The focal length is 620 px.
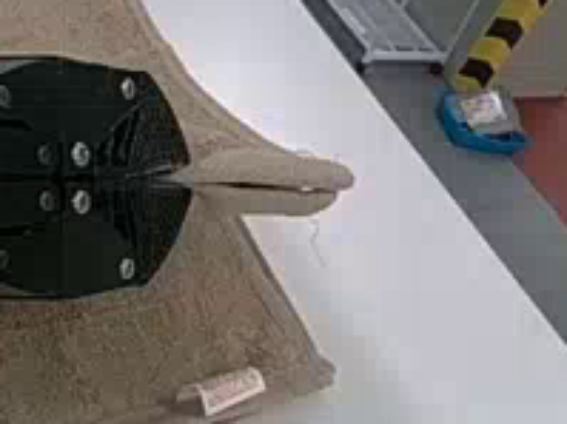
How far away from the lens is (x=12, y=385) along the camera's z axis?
0.254 meters

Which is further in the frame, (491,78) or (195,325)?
(491,78)

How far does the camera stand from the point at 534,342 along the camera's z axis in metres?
0.365

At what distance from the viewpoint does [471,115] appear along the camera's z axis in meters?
2.037

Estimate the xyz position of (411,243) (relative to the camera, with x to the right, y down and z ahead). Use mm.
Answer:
(82, 20, 387)

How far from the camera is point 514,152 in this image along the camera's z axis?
2171 mm

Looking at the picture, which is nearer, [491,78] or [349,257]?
[349,257]

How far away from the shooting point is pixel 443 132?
207.6 cm

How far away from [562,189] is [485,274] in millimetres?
1954

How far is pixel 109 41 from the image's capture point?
15.74 inches

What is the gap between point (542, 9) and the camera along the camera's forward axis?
2.030 m

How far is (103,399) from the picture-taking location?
0.861ft

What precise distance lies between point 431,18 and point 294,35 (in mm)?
2017

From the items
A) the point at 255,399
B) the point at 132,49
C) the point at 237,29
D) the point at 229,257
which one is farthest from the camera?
the point at 237,29

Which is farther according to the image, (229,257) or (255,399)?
(229,257)

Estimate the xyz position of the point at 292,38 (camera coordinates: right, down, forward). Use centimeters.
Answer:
(0.8, -14.0, 49.7)

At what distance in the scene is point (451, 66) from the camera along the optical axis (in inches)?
90.44

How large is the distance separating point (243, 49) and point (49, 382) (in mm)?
280

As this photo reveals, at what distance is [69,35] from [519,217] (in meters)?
1.768

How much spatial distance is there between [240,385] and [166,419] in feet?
0.105

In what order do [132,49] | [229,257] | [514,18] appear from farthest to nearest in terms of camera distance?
[514,18] > [132,49] > [229,257]

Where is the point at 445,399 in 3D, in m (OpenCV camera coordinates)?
(0.085, 0.098, 0.317)

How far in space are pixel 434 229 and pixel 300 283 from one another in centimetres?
11.5
